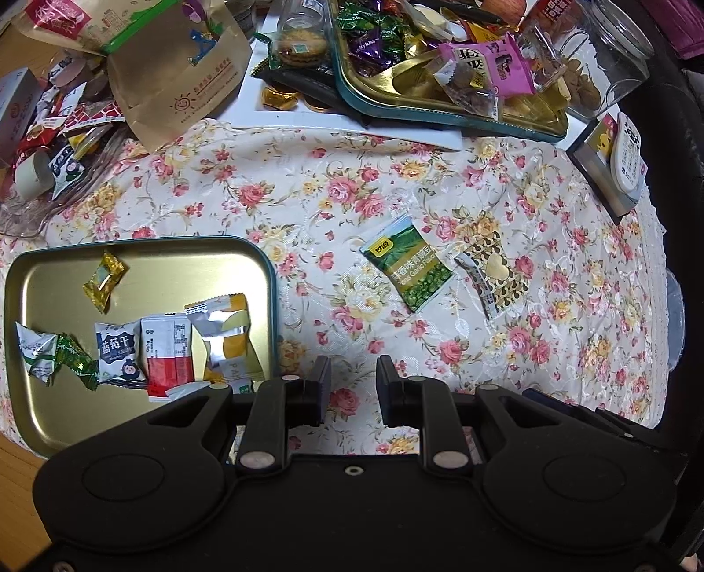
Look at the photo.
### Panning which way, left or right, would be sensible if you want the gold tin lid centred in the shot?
left

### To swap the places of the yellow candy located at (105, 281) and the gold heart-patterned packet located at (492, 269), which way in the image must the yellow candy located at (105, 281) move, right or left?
right

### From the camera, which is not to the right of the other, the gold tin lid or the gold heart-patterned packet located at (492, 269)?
the gold tin lid

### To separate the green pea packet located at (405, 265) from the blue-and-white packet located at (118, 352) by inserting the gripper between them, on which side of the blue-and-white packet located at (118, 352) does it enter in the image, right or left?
right

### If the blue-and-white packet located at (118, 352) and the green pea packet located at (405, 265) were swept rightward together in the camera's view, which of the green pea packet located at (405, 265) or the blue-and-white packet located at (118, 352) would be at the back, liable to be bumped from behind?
the blue-and-white packet

